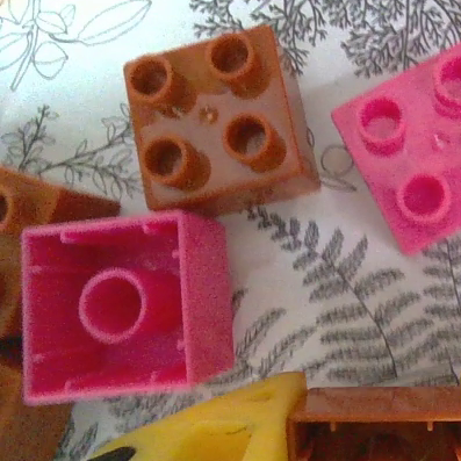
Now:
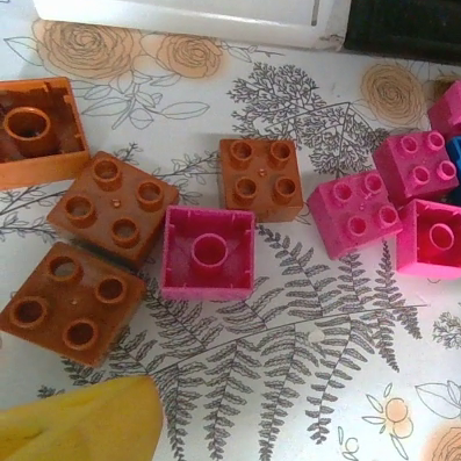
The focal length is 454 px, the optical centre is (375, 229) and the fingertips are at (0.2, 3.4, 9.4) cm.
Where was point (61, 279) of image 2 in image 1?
out of view
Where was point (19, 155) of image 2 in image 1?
out of view
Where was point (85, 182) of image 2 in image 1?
out of view
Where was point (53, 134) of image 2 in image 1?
out of view
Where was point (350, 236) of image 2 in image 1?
[410, 221]
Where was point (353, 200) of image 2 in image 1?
[413, 131]
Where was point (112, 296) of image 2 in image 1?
out of view
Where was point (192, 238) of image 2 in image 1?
[78, 286]
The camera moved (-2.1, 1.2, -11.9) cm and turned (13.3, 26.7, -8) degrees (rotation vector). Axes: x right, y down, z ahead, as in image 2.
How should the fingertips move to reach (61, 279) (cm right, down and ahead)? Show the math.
In image 1: out of view, so can't triangulate
Depth by eye: about 14.3 cm
Right of the camera = (x - centre x) * depth / focal length = (61 - 375) * 14.3 / 454 = -9.9 cm
Down from the camera = (y - centre y) * depth / focal length = (279 - 229) * 14.3 / 454 = 1.6 cm
From the fingertips = (right, down, depth) - fingertips = (-9.9, 1.6, 14.3) - (0.2, 3.4, 9.4) = (-10.1, -1.8, 4.9) cm
Between the fingers? no
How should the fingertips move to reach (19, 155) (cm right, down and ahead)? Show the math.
In image 1: out of view, so can't triangulate
Depth by eye: about 15.9 cm
Right of the camera: about -12.7 cm
Down from the camera: about -2.6 cm
From the fingertips = (right, down, depth) - fingertips = (-12.7, -2.6, 15.9) - (0.2, 3.4, 9.4) = (-12.9, -6.0, 6.5) cm
Between the fingers? no
